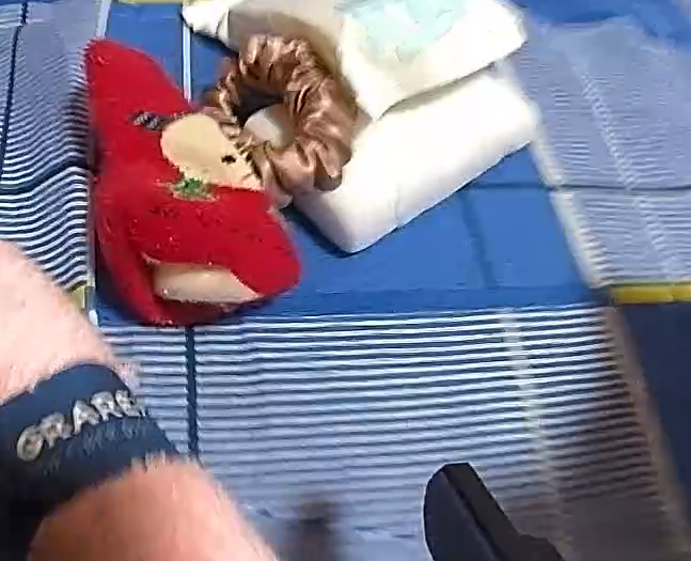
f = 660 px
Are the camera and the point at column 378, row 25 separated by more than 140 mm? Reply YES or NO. YES
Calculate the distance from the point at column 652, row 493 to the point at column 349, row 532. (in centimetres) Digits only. 9.3
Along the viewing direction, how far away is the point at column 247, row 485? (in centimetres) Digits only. 15.7
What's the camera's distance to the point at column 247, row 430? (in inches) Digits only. 6.5
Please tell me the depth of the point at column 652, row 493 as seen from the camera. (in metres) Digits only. 0.173
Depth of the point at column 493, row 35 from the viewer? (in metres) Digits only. 0.217
